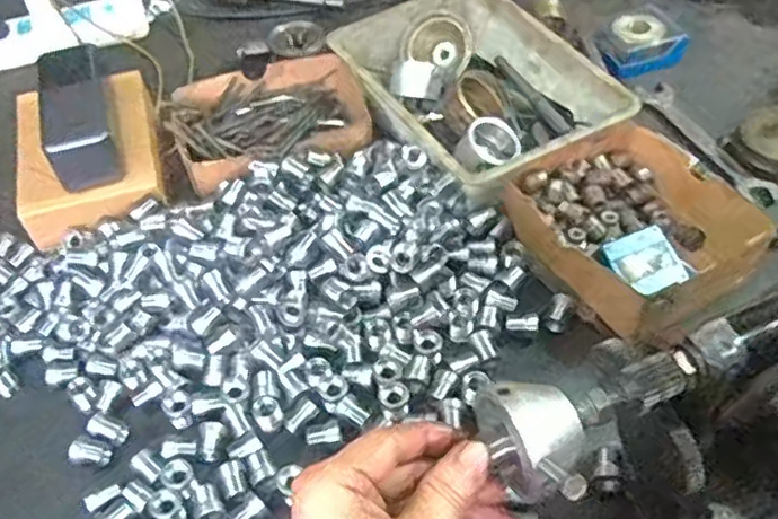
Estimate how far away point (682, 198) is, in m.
0.546
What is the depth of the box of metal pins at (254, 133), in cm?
67.8
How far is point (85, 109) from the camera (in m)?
0.593
